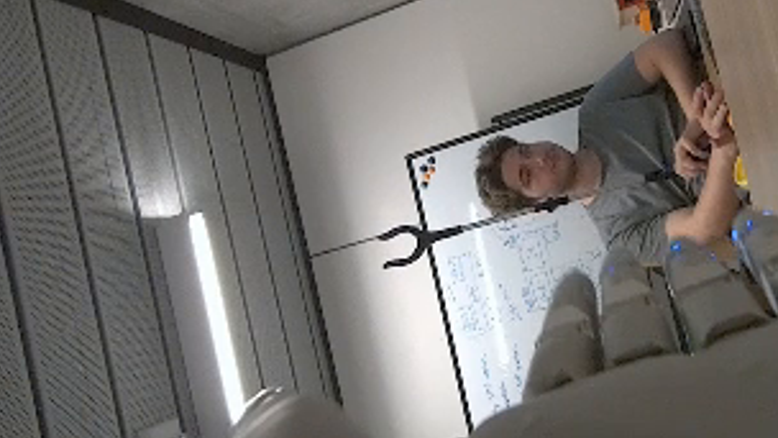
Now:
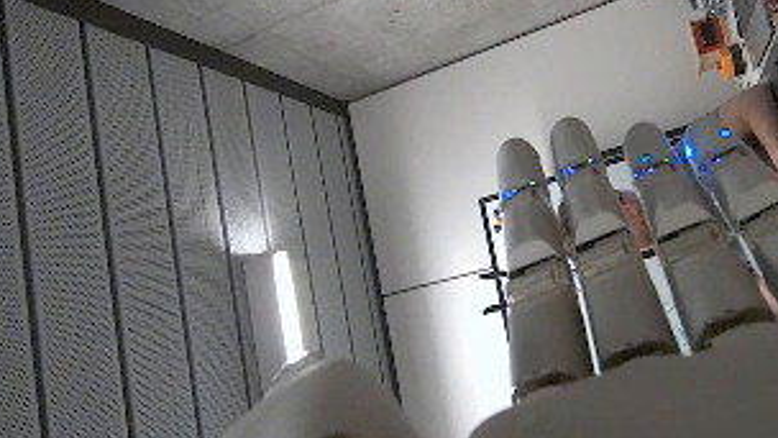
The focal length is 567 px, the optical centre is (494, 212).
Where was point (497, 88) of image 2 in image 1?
[422, 42]
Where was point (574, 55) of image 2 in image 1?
[499, 8]
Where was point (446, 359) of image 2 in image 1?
[378, 317]
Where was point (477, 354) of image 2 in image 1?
[409, 310]
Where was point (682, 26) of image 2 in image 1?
out of view
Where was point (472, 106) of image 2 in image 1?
[397, 60]
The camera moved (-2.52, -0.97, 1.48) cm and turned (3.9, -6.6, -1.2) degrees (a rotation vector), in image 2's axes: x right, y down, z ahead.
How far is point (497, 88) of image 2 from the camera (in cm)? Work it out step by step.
Same point in image 1: (422, 42)
Lens distortion: small, but non-square pixels can throw off triangulation
Estimated depth: about 247.0 cm
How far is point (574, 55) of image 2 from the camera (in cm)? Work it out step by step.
Same point in image 1: (499, 8)
Lens distortion: small, but non-square pixels can throw off triangulation
Estimated depth: about 238.0 cm
